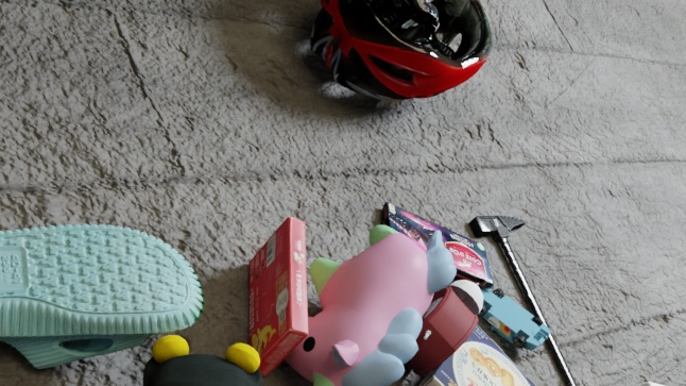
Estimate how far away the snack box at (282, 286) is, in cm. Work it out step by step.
Edge pixels: (278, 226), (278, 366)
Real size ≈ 13.5 cm
Apparent size = 366 - 226 = 140 px
Focal length ≈ 970 px
Distance from the camera = focal length × real size / apparent size = 970 × 13.5 / 140 = 93.5 cm
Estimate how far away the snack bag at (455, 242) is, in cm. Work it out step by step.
Edge pixels: (382, 220), (490, 270)
Real size ≈ 14.5 cm
Apparent size = √((490 - 382)² + (270 - 220)²) = 119 px
Distance from the camera = focal length × real size / apparent size = 970 × 14.5 / 119 = 118.2 cm
